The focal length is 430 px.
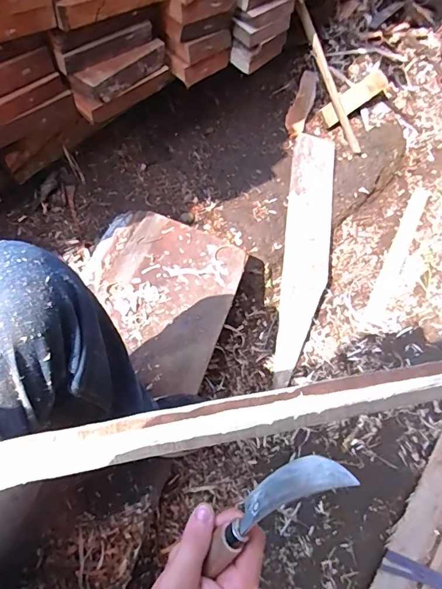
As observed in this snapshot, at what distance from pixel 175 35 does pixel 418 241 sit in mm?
818

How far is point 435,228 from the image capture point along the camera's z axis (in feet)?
4.06

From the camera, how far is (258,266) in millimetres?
1037

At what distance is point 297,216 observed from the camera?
1.11 m

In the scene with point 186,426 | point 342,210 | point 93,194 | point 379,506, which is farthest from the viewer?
point 342,210

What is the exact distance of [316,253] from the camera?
1.10 m

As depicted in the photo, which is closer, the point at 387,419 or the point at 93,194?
the point at 387,419

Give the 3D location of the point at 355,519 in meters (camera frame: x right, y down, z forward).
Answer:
(0.256, 0.429, 0.828)

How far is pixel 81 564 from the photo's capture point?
25.71 inches

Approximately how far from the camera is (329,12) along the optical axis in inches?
50.80

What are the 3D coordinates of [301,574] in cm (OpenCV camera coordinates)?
(14.6, 51.0, 79.1)

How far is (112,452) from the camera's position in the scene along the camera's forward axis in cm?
29.5

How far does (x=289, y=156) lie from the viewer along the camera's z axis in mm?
1187

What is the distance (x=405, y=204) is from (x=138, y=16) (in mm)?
880

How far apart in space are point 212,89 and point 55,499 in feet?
3.52

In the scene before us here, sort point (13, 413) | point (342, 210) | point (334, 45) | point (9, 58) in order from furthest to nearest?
point (334, 45) > point (342, 210) > point (9, 58) > point (13, 413)

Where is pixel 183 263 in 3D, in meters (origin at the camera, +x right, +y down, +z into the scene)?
(-0.077, -0.065, 0.906)

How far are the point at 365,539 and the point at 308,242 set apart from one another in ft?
2.17

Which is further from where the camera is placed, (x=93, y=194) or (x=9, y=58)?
(x=93, y=194)

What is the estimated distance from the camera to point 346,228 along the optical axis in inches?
46.48

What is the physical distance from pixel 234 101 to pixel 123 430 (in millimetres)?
1128

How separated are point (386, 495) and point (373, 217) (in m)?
0.73

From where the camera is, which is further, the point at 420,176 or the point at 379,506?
the point at 420,176
